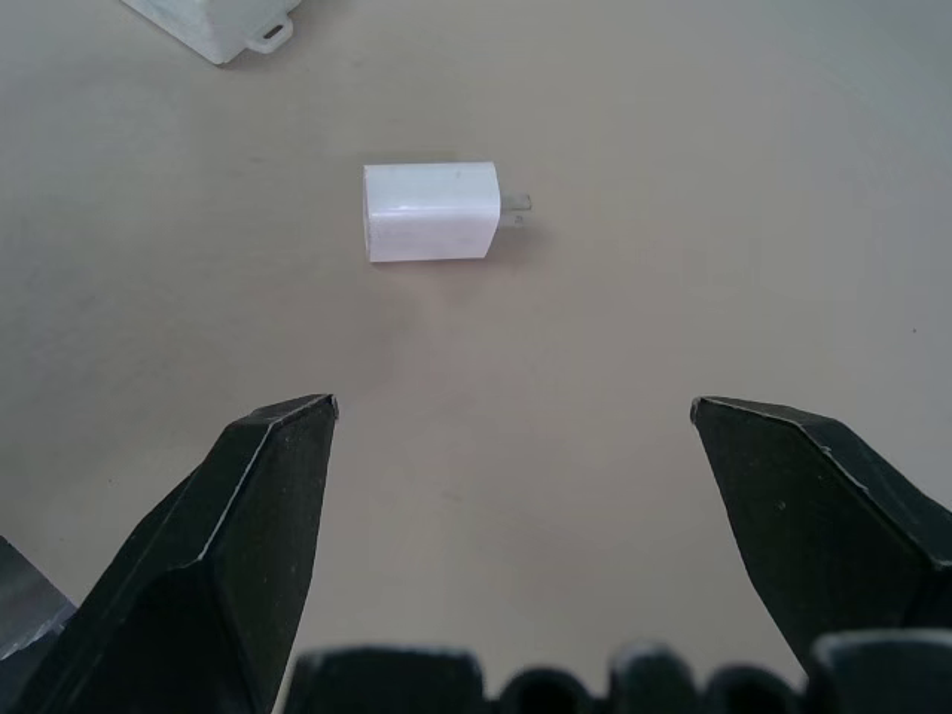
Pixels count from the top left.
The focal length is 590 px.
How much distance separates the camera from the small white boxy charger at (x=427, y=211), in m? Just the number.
0.200
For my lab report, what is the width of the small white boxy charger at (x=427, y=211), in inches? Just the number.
1.3
